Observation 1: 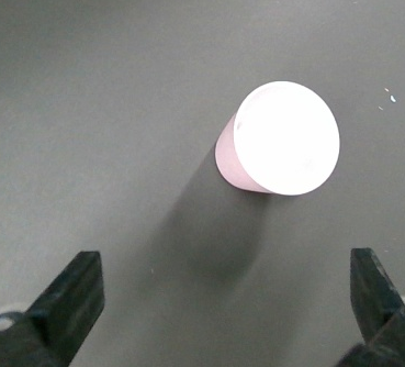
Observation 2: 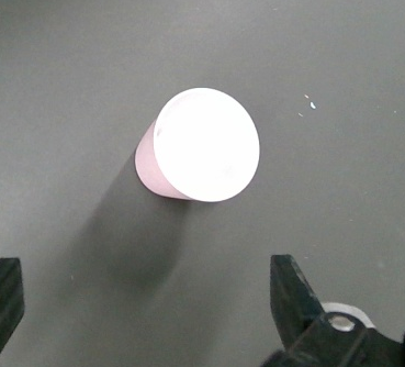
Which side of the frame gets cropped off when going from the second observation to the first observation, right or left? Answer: Right
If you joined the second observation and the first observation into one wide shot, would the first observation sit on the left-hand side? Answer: Yes
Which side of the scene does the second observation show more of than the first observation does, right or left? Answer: Right
